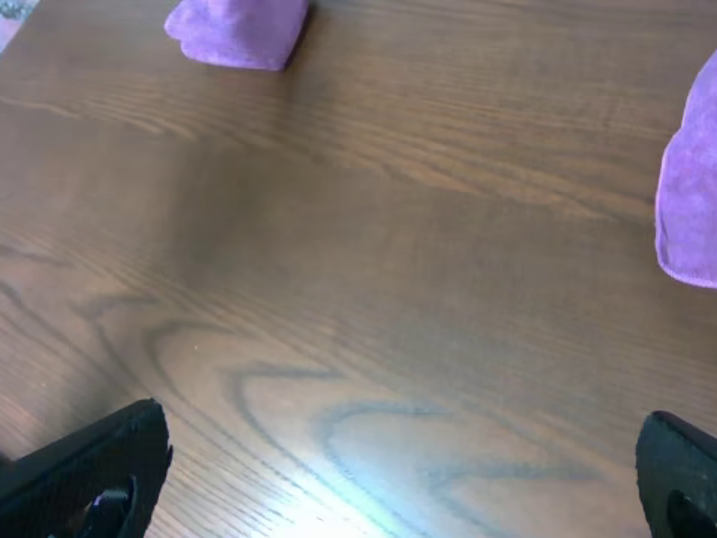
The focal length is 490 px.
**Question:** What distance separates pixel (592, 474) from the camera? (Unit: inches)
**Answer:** I'd say 11.9 in.

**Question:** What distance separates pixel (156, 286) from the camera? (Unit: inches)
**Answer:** Roughly 20.0 in.

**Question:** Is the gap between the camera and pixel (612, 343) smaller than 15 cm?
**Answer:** no

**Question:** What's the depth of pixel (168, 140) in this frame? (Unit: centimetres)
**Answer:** About 58.6 cm.

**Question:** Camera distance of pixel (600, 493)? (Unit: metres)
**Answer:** Its depth is about 0.298 m.

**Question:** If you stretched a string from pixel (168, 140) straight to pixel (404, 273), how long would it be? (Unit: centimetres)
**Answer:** Straight line: 35.2 cm.

